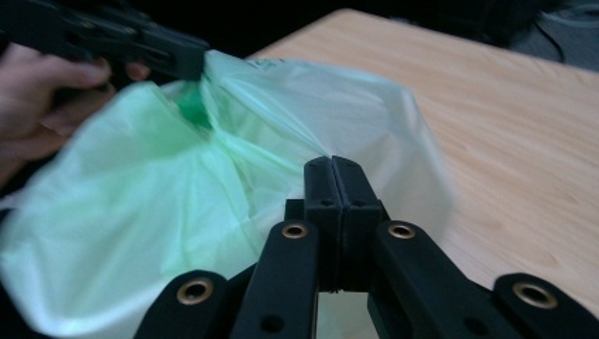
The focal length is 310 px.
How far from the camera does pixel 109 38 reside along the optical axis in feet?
0.601

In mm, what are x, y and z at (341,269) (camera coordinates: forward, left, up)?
(81, -11, -26)

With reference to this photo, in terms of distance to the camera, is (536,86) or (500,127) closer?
(500,127)

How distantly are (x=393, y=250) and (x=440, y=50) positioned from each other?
47.6 cm

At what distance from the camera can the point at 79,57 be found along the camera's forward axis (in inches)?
7.30

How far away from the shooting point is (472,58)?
1.386 ft

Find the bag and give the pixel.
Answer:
(177, 191)

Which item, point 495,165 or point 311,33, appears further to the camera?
point 311,33

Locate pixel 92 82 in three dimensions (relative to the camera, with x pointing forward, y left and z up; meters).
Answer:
(0.200, 0.136, 0.057)

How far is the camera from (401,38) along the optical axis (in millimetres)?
502

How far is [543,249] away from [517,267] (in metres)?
0.027

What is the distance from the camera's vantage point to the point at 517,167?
28.9cm

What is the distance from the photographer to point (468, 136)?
32.8 centimetres

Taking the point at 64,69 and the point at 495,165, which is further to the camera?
the point at 495,165

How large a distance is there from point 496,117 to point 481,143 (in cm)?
4.6

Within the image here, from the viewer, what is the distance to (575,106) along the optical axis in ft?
1.062

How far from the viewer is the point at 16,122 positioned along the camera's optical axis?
0.215 m

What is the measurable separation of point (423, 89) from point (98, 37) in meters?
0.358
